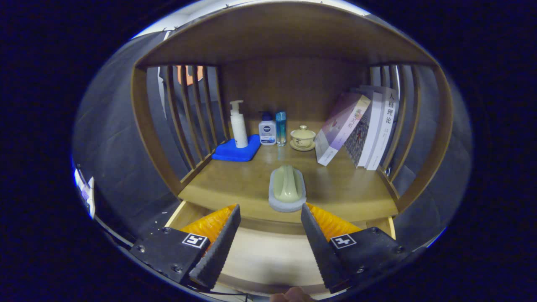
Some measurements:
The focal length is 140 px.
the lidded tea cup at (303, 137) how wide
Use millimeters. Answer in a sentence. The real width of the lidded tea cup at (303, 137) is roughly 75 mm.
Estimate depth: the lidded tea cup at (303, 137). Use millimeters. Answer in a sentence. The lidded tea cup at (303, 137) has a depth from the camera of 405 mm.
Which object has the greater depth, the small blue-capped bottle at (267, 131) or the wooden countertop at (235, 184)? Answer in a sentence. Of the two, the small blue-capped bottle at (267, 131) and the wooden countertop at (235, 184), the farther is the small blue-capped bottle.
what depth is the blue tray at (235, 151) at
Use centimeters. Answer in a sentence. The camera is separated from the blue tray at (235, 151) by 41.2 cm.
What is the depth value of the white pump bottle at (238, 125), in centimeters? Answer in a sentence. The white pump bottle at (238, 125) sits 42.7 cm from the camera.
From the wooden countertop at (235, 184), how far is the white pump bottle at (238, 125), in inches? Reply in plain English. Straight-line distance, the wooden countertop at (235, 184) to the white pump bottle at (238, 125): 8.8 in.
